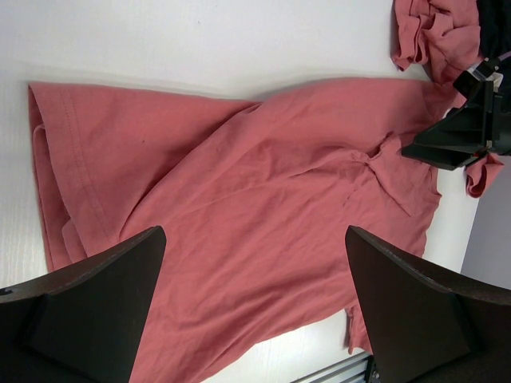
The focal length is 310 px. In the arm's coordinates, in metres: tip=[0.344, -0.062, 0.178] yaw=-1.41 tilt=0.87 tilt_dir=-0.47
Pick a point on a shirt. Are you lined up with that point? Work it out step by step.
Shirt: pixel (264, 175)
Where the gripper would land if it went straight down: (158, 186)
Gap right in the image ≈ 0.129 m
Gap up in the image ≈ -0.006 m (measured in the arm's xy plane; from this camera angle, the point appears above the landing spot)
Image right, in the arm's axes = (cos(yaw), sin(yaw)) = (cos(-1.41), sin(-1.41)) = (0.160, -0.987)
Image up, in the arm's axes = (-sin(yaw), cos(yaw)) = (0.987, 0.160)
Move = gap right × image right + gap up × image up = 0.129 × (0.160, -0.987) + (-0.006) × (0.987, 0.160) = (0.015, -0.128) m
Target = tip + move = (0.344, -0.062) + (0.015, -0.128) = (0.359, -0.190) m
Length of the move = √(0.015² + (-0.128)²) = 0.129 m
Lined up (within 0.02 m)? 0.129 ≥ 0.02, so no
